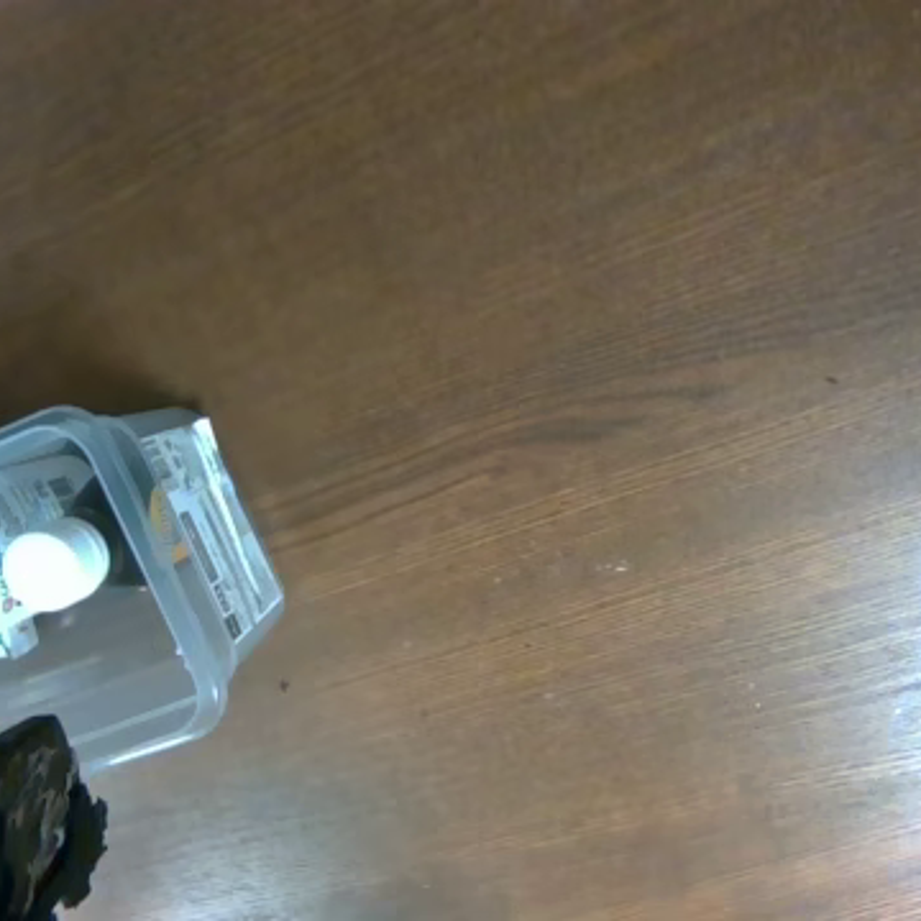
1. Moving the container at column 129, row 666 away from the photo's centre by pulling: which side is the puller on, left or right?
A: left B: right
A
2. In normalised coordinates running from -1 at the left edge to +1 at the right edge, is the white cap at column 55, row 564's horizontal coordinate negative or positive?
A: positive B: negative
B
